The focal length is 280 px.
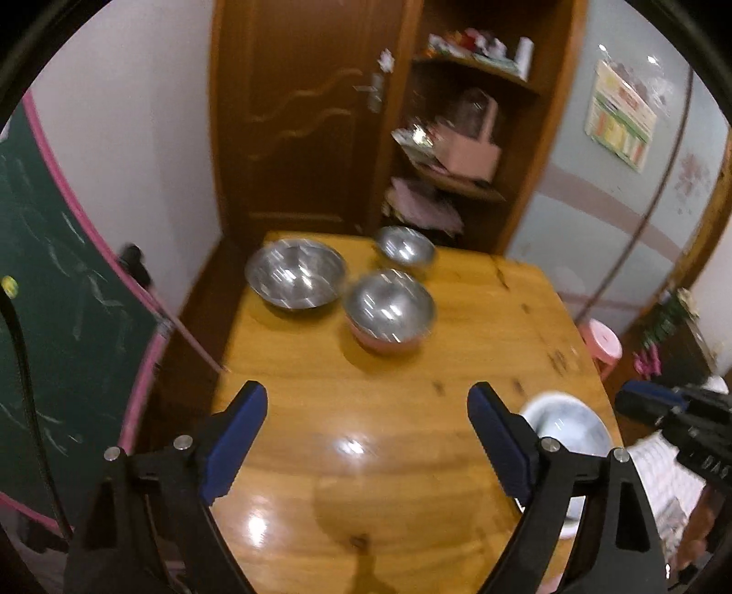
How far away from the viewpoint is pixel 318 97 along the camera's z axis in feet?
3.28

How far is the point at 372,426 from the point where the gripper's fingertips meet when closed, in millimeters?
219

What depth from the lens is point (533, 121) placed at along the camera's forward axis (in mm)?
594

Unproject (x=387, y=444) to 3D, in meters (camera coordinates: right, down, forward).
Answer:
(0.028, 0.160, 0.308)

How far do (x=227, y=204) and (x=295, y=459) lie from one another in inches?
59.15

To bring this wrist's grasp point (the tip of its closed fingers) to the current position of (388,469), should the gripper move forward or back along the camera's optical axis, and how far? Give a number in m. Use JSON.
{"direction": "forward", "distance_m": 0.157}

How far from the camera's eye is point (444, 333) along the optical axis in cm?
43.7

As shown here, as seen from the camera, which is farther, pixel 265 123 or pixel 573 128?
pixel 265 123

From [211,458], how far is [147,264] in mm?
1062

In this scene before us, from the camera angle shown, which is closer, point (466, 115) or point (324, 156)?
point (466, 115)

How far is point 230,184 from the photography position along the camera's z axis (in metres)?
1.29

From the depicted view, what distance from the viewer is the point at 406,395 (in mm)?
356

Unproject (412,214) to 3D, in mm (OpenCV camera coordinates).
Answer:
(196, -390, 1089)

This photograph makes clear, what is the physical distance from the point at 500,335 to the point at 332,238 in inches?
14.98

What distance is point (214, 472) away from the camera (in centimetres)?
6.4

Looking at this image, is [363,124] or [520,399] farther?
[363,124]

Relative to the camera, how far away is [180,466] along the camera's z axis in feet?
0.19

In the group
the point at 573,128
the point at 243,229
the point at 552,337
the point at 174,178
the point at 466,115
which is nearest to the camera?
the point at 552,337

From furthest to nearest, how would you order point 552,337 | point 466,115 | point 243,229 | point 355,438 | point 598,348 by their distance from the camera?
1. point 243,229
2. point 598,348
3. point 466,115
4. point 552,337
5. point 355,438

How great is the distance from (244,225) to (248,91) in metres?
0.78

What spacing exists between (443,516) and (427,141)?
1226mm

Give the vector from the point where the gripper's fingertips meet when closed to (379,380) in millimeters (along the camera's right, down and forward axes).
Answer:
(21, 59, 238)

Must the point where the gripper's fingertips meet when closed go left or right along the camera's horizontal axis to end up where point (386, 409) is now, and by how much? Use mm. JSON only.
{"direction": "right", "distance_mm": 28}

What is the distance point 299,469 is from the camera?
27.4cm

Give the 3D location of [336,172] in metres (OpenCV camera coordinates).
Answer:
(-0.138, -0.699, 1.303)

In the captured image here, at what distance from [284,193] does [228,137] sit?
44.2cm

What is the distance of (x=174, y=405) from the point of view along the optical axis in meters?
0.88
